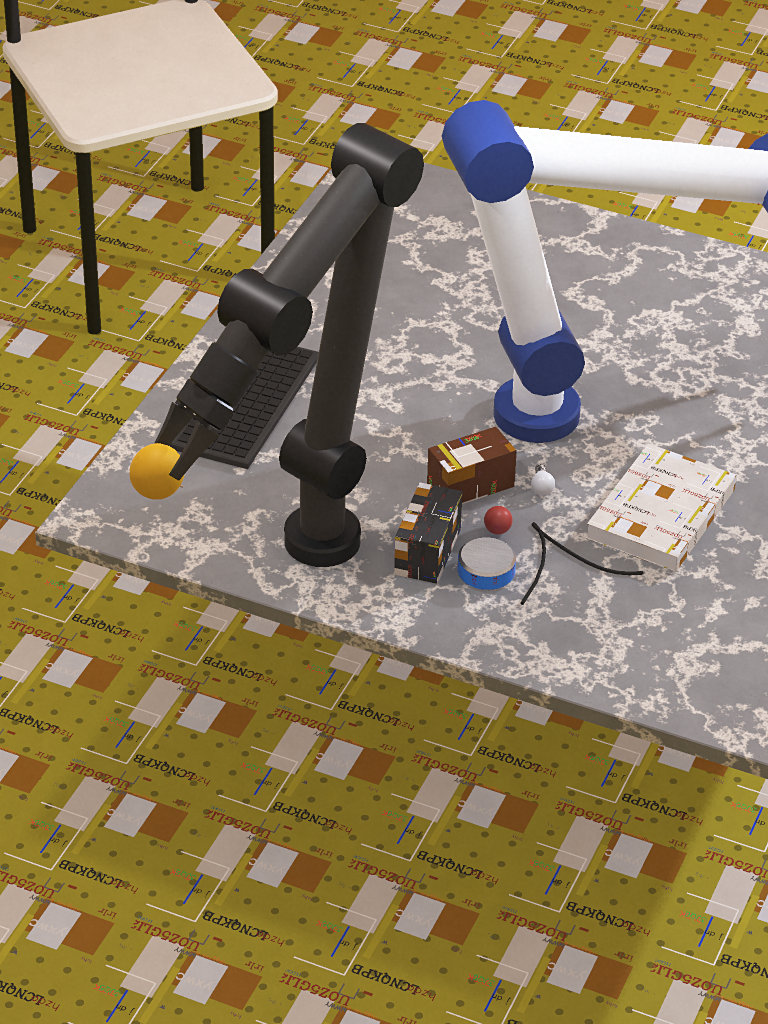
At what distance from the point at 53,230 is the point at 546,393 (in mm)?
1841

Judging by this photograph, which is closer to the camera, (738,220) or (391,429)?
(391,429)

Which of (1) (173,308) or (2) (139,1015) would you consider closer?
(2) (139,1015)

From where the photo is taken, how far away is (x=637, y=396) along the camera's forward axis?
434.9 cm

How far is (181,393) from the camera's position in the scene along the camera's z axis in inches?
144.81

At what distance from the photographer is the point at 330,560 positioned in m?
4.021

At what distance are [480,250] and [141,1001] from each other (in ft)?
4.534

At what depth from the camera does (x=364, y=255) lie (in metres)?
3.762

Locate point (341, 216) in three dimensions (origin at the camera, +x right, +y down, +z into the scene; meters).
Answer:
(-0.057, -0.396, 3.665)

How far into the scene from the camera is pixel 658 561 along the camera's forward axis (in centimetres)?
404.7

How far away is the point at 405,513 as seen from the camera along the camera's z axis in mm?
4011

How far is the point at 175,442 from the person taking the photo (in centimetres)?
422.1

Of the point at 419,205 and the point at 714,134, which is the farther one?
the point at 714,134

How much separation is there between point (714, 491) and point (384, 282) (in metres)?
0.750

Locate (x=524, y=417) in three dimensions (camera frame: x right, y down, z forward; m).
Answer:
(0.218, -0.147, 4.249)

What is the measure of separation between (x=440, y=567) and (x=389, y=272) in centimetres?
76.1

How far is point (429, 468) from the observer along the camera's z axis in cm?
414.9
